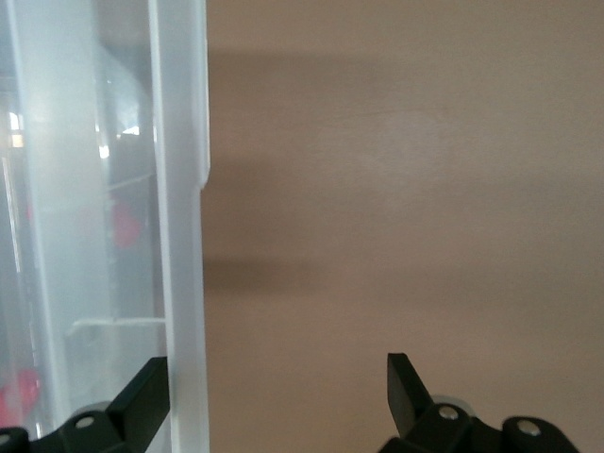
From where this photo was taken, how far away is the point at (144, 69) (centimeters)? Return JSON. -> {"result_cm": 21.9}
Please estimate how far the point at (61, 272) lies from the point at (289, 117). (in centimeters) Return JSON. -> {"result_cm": 19.7}
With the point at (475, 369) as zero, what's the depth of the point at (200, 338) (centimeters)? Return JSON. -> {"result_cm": -19.6}
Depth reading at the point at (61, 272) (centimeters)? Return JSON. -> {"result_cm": 23.4}
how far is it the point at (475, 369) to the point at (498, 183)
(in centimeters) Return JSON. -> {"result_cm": 17.7}
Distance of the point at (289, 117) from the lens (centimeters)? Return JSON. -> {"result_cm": 29.6}
